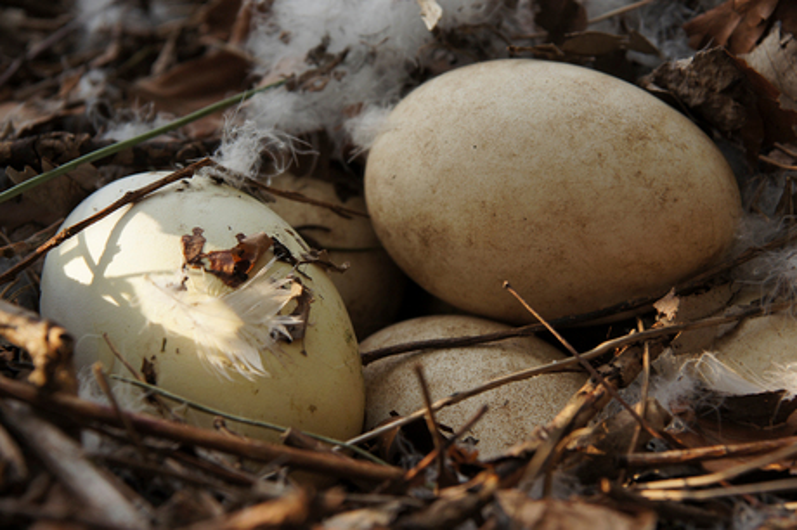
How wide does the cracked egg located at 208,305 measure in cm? 4.8
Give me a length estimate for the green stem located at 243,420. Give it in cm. 6.0
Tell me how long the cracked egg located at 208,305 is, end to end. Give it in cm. 7.7
